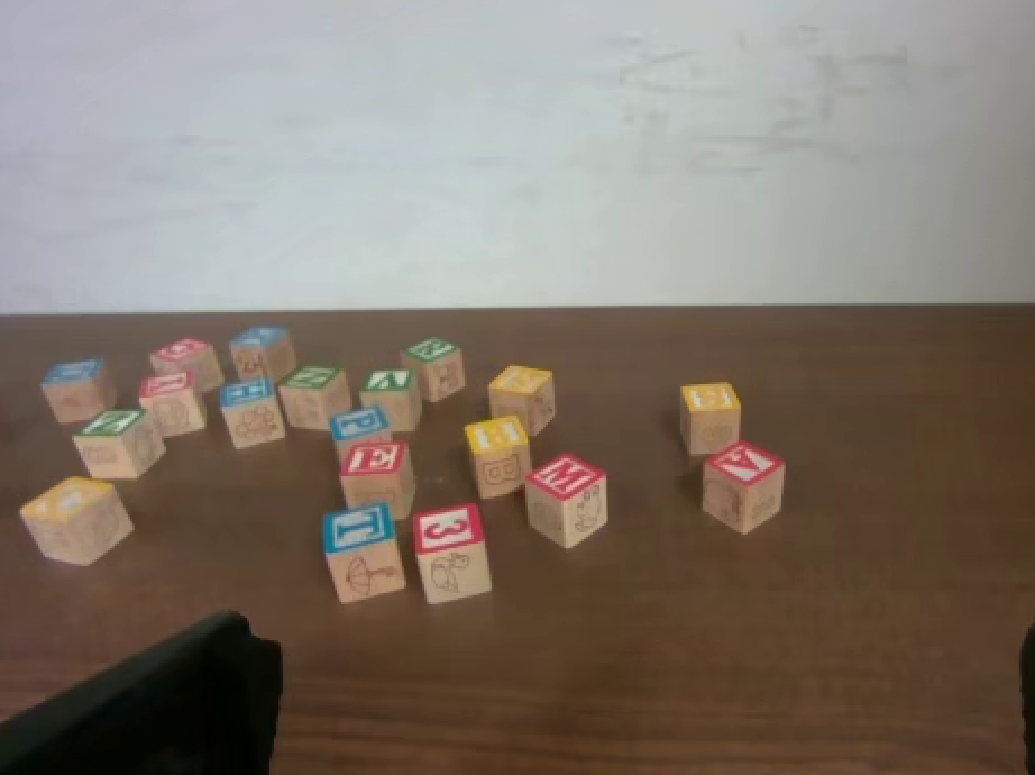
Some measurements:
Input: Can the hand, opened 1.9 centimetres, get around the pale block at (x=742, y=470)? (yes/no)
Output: no
